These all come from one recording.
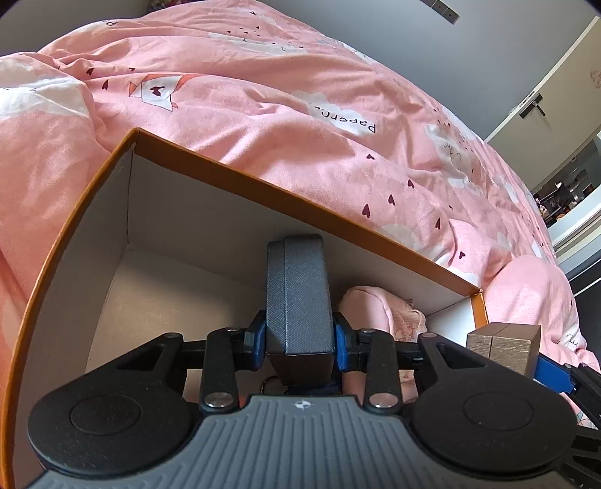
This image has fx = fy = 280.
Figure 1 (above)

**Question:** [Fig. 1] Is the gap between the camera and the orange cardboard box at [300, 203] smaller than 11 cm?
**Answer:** no

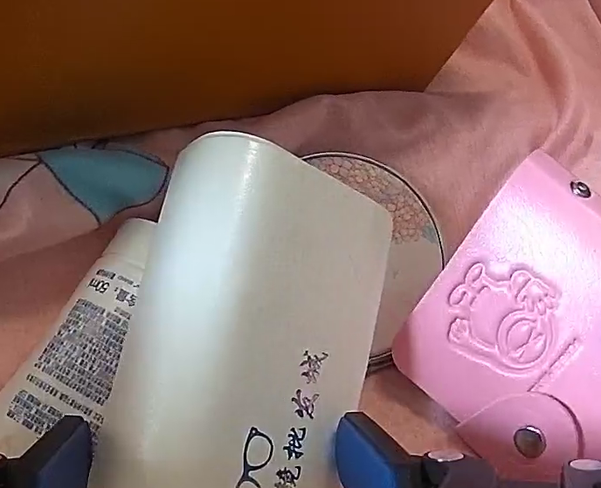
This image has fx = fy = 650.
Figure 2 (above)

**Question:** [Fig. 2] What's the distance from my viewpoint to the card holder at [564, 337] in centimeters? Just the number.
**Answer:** 16.0

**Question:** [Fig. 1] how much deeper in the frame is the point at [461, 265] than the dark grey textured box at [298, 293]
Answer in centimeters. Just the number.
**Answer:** 17.9

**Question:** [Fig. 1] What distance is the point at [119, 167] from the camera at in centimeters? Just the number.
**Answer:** 11.2

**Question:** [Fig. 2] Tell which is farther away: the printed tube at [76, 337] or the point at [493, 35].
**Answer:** point at [493, 35]

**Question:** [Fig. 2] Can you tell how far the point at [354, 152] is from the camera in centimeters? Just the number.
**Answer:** 21.8

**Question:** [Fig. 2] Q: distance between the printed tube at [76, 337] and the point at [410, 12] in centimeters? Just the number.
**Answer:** 14.8

